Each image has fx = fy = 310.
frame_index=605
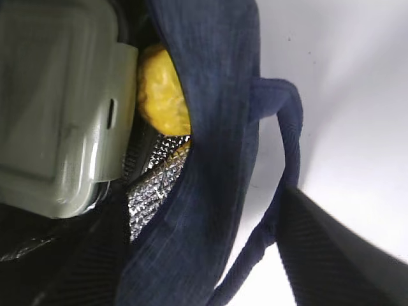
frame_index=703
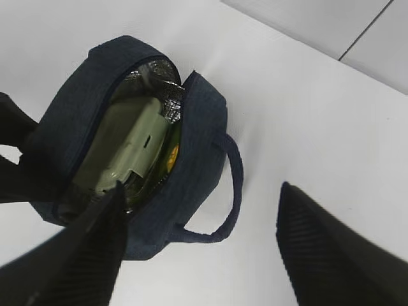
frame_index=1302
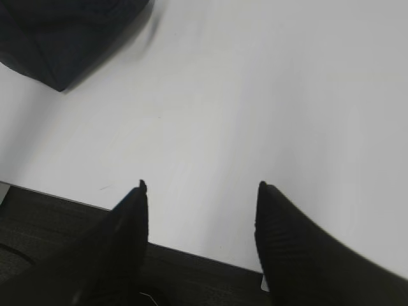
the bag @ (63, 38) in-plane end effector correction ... left by 16 centimeters, up by 3 centimeters
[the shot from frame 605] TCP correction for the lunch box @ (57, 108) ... left by 8 centimeters, up by 1 centimeter
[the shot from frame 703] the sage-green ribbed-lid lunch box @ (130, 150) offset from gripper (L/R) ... left by 8 centimeters
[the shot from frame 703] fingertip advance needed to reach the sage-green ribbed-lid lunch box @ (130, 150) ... 24 centimeters
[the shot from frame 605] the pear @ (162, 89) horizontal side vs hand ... left
